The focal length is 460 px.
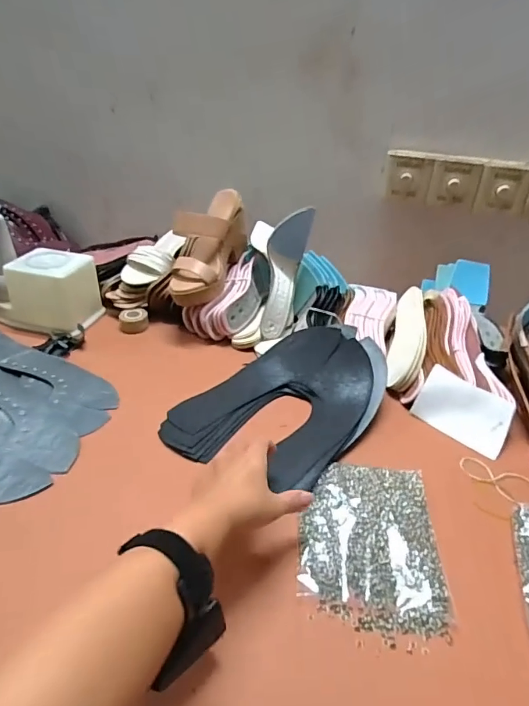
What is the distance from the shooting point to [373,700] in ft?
1.241

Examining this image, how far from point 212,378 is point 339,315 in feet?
0.781

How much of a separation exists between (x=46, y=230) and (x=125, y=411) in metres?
0.595

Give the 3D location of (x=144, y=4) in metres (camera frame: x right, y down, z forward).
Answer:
(-0.262, -0.762, 1.002)

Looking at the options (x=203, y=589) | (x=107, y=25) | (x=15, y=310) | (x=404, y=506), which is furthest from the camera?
(x=107, y=25)

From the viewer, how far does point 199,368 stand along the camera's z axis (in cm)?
70.8

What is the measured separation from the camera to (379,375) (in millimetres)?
648

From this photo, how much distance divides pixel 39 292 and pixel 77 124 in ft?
1.767

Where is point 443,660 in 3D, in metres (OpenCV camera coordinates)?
(0.151, 0.260, 0.389)

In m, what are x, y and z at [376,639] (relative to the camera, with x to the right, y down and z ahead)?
(0.097, 0.246, 0.394)

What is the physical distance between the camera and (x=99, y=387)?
652mm

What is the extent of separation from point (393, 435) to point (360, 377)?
92 mm

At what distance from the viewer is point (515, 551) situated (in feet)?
1.555

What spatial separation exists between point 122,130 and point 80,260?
46.7cm

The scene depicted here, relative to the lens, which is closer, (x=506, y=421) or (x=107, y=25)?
(x=506, y=421)

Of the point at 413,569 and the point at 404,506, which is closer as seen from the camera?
the point at 413,569

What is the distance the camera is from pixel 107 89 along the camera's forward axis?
103.3 centimetres

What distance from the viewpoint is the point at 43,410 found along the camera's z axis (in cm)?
59.8

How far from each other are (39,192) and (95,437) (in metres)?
0.835

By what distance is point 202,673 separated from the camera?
360 millimetres

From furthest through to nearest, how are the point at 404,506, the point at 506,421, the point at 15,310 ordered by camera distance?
1. the point at 15,310
2. the point at 506,421
3. the point at 404,506

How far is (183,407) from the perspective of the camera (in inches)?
24.67

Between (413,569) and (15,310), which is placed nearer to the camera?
(413,569)
